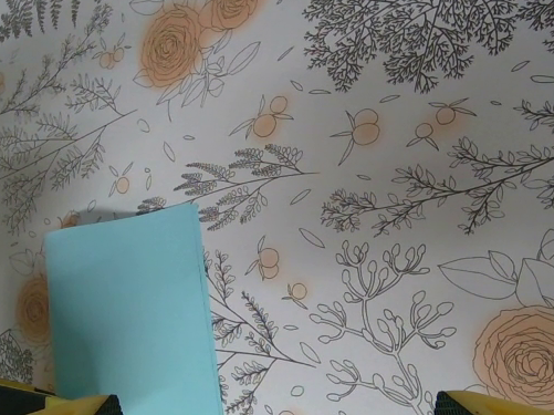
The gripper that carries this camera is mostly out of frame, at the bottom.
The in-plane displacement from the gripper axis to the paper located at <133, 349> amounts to 7 centimetres to the left and 7 centimetres down.
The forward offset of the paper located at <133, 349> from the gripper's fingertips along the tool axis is 11 centimetres.
